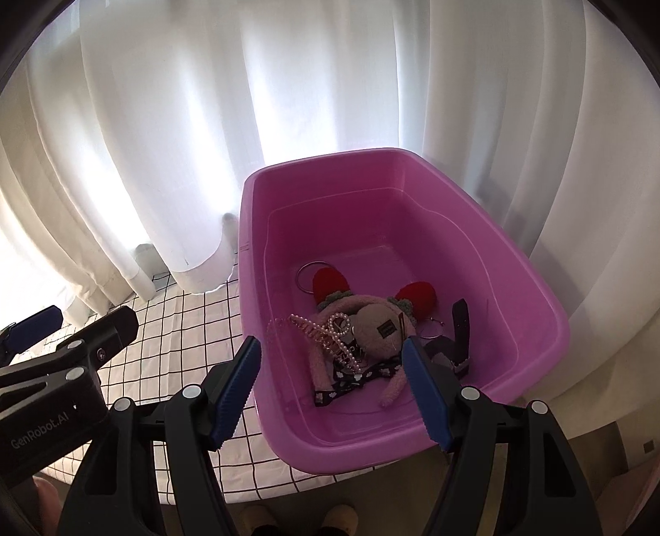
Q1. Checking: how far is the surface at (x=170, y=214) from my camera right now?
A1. 0.307 meters

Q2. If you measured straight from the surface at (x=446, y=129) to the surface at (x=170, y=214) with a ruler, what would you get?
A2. 0.415 meters

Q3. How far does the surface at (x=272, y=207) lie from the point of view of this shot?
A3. 0.362 meters

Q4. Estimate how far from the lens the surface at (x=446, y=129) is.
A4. 0.307 meters

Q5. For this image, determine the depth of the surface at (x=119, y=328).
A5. 0.089 meters

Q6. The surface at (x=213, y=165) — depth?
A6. 0.373 meters

